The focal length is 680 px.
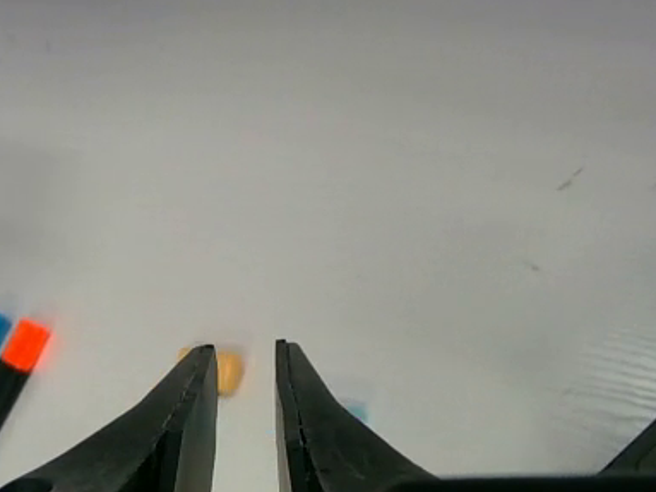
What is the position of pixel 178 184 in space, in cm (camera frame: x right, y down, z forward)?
(-10.8, -4.5, 48.6)

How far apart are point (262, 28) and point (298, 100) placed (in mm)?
81

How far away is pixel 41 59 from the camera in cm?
60.0

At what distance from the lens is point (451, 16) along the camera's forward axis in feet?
1.522

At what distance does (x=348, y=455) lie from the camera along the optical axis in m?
0.085

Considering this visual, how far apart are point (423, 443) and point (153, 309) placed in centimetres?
20.1

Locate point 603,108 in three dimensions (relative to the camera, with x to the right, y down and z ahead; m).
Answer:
(0.156, -0.078, 0.401)

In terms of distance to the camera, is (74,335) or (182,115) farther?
(182,115)

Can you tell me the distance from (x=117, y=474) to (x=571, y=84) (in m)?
0.397

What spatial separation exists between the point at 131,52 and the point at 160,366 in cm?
28.0

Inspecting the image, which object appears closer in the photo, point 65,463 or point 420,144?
point 65,463

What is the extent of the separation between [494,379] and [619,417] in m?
0.061

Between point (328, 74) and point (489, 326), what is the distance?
0.701 ft

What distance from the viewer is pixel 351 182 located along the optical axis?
1.437ft

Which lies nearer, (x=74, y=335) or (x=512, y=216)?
(x=512, y=216)

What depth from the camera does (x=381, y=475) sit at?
78mm

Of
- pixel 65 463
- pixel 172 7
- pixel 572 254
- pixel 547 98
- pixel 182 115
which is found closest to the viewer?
pixel 65 463

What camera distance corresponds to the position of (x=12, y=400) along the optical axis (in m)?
0.454

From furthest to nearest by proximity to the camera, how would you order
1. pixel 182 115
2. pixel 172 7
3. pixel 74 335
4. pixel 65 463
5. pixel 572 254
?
pixel 172 7, pixel 182 115, pixel 74 335, pixel 572 254, pixel 65 463

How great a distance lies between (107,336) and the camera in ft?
1.490

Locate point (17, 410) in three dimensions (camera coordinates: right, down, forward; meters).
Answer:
(-0.219, 0.116, 0.455)

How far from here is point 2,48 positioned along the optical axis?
629 mm

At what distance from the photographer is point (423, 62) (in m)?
0.456
